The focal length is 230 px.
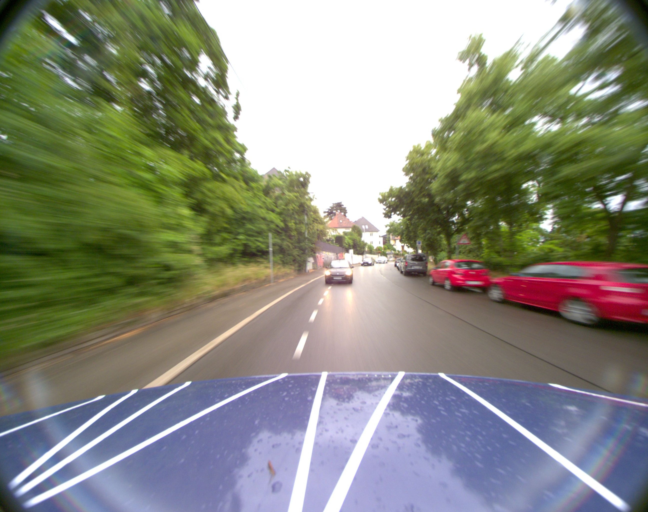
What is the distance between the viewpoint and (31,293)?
130 inches

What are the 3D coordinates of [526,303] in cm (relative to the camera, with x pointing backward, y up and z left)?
(-635, -125, -561)

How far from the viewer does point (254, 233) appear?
1449cm

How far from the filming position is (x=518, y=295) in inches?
263

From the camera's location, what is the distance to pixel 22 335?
3.13m

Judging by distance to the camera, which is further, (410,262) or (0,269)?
(410,262)

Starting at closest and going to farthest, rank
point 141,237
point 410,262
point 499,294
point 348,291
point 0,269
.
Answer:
point 0,269 < point 141,237 < point 499,294 < point 348,291 < point 410,262

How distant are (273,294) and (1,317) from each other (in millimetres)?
7413

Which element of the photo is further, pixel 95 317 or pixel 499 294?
pixel 499 294

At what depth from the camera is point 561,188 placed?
783cm

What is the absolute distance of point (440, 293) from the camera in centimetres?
1063

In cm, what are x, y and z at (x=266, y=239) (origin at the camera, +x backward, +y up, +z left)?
(-1706, 146, 440)

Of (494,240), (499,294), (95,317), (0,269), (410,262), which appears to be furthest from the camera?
(410,262)

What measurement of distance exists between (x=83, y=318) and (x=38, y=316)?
0.77 meters

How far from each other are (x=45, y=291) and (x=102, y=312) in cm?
109

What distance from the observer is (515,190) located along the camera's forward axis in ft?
32.0

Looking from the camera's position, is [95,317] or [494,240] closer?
[95,317]

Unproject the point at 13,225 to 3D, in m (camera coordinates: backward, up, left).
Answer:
(-3.57, 0.52, 4.89)

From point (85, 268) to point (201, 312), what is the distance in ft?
10.9

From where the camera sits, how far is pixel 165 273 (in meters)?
6.24

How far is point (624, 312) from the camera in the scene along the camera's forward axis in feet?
14.2

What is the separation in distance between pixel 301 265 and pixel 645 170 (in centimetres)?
1811

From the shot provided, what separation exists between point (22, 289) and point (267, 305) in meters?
5.21
